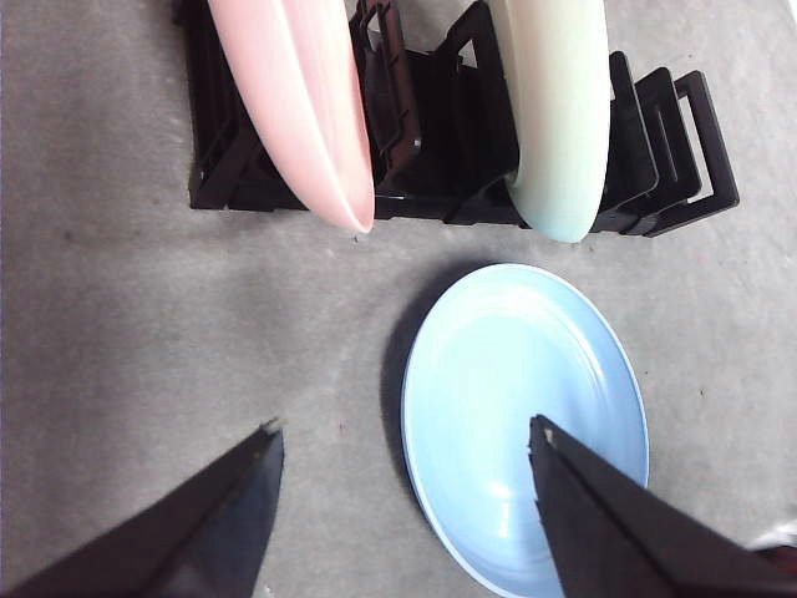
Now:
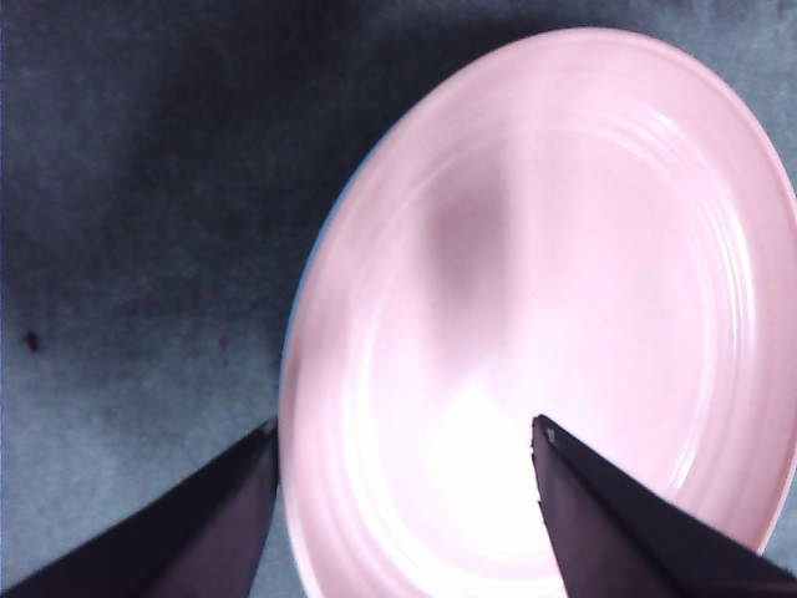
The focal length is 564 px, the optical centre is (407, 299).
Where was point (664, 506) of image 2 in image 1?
on the gripper
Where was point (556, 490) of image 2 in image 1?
on the gripper
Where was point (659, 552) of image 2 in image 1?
on the gripper
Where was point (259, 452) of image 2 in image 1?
on the gripper
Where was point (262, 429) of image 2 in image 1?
on the gripper
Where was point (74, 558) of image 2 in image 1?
on the gripper
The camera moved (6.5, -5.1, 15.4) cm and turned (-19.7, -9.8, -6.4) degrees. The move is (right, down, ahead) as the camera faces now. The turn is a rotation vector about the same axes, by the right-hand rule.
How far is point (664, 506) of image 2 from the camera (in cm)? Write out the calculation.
Same point in image 1: it moves with the camera, so can't triangulate
Estimated depth ~ 8.4 cm
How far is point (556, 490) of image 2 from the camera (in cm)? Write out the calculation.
Same point in image 1: it moves with the camera, so can't triangulate
Estimated depth ~ 10.5 cm
